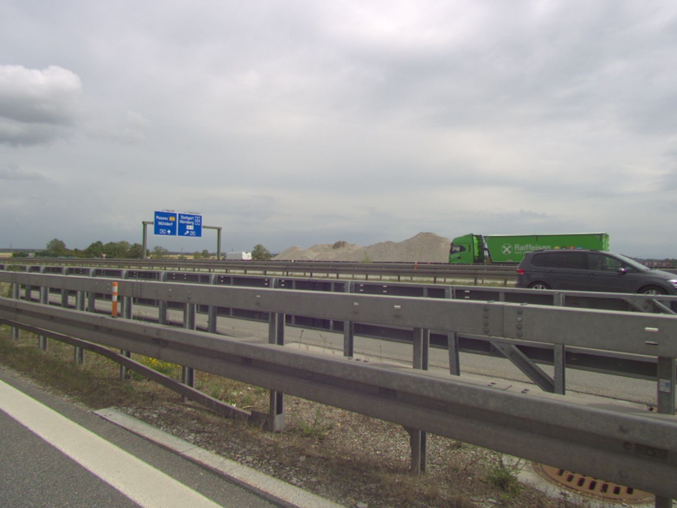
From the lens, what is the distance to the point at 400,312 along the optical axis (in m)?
12.0

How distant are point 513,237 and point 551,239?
3.10m

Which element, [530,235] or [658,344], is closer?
[658,344]

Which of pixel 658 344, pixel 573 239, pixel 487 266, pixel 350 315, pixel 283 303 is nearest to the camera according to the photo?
pixel 658 344

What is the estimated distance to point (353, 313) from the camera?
11934 mm

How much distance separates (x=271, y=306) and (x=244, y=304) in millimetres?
1009

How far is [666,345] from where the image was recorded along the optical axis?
313 inches

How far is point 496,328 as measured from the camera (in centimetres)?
956

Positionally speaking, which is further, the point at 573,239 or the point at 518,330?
the point at 573,239

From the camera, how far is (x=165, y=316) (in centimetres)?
1111

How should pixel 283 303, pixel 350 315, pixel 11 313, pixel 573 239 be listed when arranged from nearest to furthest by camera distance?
pixel 11 313
pixel 350 315
pixel 283 303
pixel 573 239

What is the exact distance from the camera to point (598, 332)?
8.95 m

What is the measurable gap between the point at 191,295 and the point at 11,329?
7.86m

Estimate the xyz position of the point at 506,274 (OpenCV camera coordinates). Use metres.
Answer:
(5.25, 0.64, 15.05)

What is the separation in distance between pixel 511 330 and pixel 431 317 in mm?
2331

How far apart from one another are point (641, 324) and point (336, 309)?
10.7 m

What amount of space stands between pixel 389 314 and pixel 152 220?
72.9 m

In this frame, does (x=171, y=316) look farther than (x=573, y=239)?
No

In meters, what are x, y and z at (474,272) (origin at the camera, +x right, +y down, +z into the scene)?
(4.46, 0.61, 15.69)

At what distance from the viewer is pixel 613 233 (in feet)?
126

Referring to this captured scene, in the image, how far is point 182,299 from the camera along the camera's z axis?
15611 millimetres

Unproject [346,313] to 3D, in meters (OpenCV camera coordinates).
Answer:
(0.18, 1.45, 11.71)

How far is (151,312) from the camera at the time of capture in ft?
38.8
